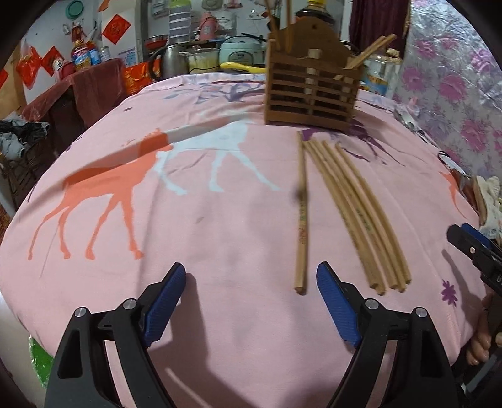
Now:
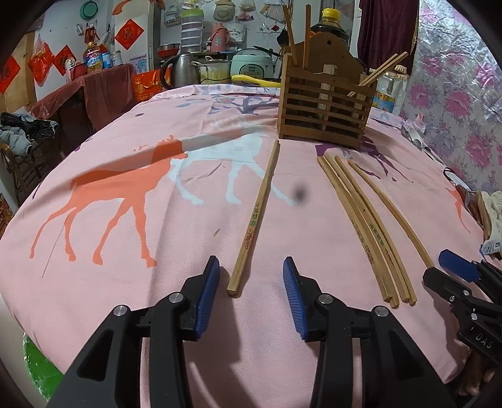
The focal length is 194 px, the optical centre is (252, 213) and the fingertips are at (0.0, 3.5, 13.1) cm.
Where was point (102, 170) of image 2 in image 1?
[92, 168]
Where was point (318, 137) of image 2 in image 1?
[305, 121]
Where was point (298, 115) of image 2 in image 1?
[284, 101]
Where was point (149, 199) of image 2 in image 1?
[136, 193]
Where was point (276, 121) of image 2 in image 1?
[263, 107]
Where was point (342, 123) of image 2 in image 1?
[329, 107]
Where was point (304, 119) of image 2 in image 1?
[290, 104]
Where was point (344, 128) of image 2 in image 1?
[331, 111]
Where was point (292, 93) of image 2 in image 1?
[277, 79]
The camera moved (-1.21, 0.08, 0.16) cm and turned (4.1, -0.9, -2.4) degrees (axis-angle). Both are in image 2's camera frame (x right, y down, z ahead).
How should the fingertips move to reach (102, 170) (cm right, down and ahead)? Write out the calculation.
Same point in image 1: (92, 168)
Lens distortion: too large to triangulate
Depth by eye ≈ 18.4 cm
Right of the camera ≈ -18.7 cm
Down from the camera ≈ -5.4 cm
From the fingertips = (right, down, depth) - fingertips = (-18.7, -5.4, 18.4) - (0.0, 3.5, 13.1) = (-18.7, -8.9, 5.3) cm
Between the fingers? no
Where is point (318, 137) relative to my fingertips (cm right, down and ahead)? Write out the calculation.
Same point in image 1: (305, 121)
Lens distortion: too large to triangulate
Depth by eye ≈ 27.8 cm
Right of the camera ≈ 10.6 cm
Down from the camera ≈ -12.2 cm
From the fingertips = (right, down, depth) - fingertips = (10.6, -12.2, 27.8) - (0.0, 3.5, 13.1) = (10.6, -15.7, 14.7) cm
Between the fingers? no
